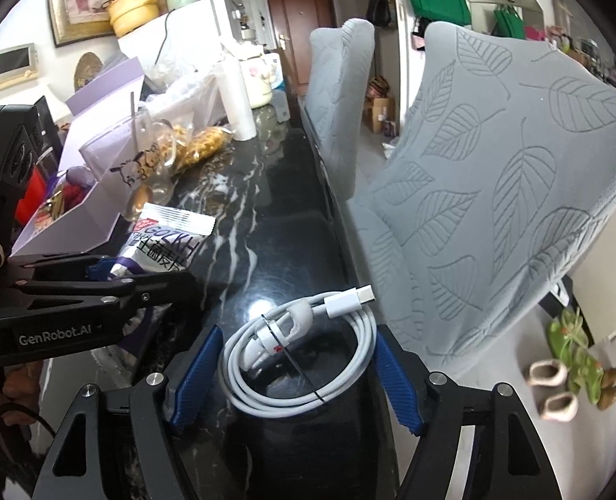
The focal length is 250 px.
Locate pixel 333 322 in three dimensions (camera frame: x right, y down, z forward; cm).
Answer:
(1.4, 4.1, 13.8)

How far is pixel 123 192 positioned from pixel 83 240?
8.7 centimetres

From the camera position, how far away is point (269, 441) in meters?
0.095

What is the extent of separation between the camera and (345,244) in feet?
0.608

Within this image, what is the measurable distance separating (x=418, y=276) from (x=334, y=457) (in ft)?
1.063

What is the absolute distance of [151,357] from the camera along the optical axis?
0.129 meters

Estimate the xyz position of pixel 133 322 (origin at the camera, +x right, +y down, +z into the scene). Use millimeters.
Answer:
(-104, 42, 119)

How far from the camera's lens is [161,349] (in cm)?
13.3

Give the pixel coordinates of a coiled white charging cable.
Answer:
[297, 322]

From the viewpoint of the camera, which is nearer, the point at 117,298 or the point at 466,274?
the point at 117,298

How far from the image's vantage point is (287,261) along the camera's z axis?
6.88 inches

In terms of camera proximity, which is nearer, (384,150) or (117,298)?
(117,298)

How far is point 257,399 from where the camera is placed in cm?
9.0

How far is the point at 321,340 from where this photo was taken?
131 mm

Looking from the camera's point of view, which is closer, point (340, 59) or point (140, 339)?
point (140, 339)

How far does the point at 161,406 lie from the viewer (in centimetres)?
5.7

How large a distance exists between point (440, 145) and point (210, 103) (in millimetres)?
384

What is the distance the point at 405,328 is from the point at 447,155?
0.280m
